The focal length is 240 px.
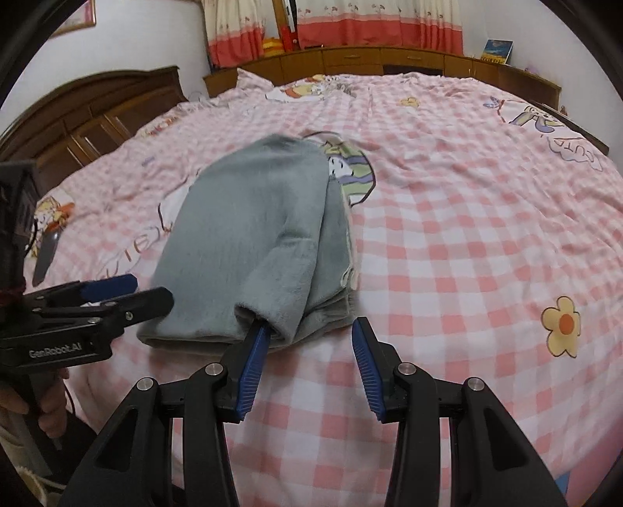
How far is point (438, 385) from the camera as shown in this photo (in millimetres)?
71

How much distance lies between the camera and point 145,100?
97.1 centimetres

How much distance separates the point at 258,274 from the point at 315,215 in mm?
57

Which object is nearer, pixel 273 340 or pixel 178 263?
pixel 273 340

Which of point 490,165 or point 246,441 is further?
point 490,165

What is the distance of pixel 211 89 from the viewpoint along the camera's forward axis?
5.719ft

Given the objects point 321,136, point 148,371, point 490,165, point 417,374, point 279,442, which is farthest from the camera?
point 321,136

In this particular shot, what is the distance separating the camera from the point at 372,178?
28.4 cm

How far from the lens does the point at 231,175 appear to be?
0.212 meters

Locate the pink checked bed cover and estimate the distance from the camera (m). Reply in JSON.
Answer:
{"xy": [448, 254], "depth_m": 0.177}

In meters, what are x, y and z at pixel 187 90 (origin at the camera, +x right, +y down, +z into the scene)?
(-1.093, -1.499, 1.478)

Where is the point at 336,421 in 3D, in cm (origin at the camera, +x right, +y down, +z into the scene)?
(1.4, 9.4, 11.9)

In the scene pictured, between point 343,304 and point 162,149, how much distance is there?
65.7cm

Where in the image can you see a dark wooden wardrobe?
[97, 112]

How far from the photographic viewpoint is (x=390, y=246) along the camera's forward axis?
19.5cm

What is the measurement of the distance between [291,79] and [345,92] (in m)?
1.657

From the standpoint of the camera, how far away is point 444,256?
177mm

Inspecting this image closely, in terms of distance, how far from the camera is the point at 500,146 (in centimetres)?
28.4

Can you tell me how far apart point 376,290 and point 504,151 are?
364mm
